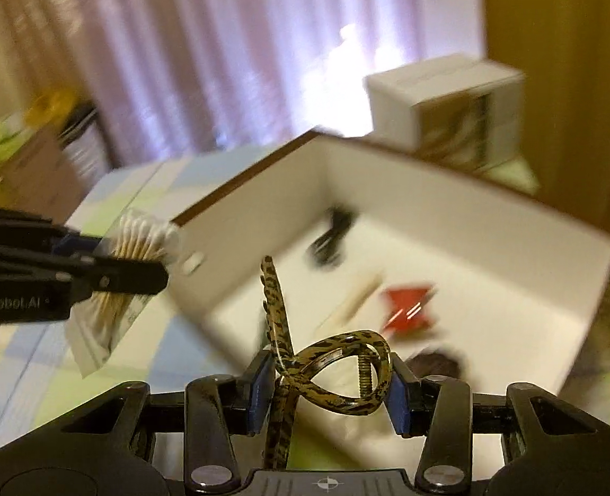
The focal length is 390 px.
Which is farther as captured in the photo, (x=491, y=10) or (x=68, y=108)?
(x=68, y=108)

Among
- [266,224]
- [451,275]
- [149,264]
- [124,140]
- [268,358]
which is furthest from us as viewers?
[124,140]

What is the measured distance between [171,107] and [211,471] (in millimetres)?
1660

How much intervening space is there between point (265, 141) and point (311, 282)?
1.292 metres

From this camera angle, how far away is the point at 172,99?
4.847 ft

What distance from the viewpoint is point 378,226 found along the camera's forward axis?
0.475 metres

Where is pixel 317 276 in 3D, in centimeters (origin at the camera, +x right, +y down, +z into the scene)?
(1.4, 3.1, 43.8)

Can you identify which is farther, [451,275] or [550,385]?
[451,275]

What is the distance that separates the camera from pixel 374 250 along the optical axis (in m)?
0.450

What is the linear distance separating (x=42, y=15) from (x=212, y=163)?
4.786 ft

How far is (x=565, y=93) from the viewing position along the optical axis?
0.537 meters

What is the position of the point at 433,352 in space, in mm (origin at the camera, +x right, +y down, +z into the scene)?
(104, 85, 303)

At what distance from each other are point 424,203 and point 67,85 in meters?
1.794

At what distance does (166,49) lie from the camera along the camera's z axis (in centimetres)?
133.9

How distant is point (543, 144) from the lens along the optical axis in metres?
0.612

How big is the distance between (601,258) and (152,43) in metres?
1.577

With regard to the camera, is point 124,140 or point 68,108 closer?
point 68,108

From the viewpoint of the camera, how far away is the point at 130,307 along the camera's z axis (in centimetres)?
18.5

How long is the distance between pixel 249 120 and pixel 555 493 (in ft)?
5.375

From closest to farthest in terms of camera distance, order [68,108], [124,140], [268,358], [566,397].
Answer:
1. [268,358]
2. [566,397]
3. [68,108]
4. [124,140]

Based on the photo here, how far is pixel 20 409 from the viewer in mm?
376

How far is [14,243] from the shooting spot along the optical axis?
0.591ft

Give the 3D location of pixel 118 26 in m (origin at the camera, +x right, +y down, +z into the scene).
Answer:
(-0.754, -0.890, 1.284)
